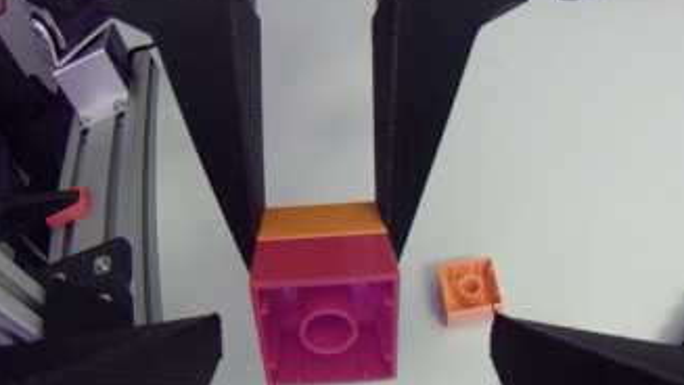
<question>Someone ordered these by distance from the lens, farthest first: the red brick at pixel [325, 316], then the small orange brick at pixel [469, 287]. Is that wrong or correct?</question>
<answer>wrong</answer>
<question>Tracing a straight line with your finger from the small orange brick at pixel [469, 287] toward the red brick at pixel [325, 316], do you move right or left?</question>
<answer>left</answer>
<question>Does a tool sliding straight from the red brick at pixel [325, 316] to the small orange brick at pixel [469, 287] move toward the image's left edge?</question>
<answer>no</answer>
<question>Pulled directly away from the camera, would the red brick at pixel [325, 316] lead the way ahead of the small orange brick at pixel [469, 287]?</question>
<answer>no</answer>
